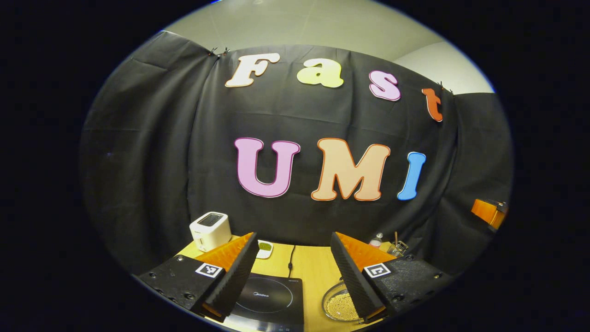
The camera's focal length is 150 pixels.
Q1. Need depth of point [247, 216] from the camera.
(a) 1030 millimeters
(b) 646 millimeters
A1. b

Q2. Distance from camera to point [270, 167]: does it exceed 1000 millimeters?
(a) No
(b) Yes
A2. a

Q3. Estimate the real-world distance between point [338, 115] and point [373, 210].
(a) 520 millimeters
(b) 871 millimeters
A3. a

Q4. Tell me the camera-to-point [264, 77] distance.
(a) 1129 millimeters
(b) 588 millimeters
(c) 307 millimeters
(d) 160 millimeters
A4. b

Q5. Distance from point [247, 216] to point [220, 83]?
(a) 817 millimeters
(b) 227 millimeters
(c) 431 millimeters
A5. a

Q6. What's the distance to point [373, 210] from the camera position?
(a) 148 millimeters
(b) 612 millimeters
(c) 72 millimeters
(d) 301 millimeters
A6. b

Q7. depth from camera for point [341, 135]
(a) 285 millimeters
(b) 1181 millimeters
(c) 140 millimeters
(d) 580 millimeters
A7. d

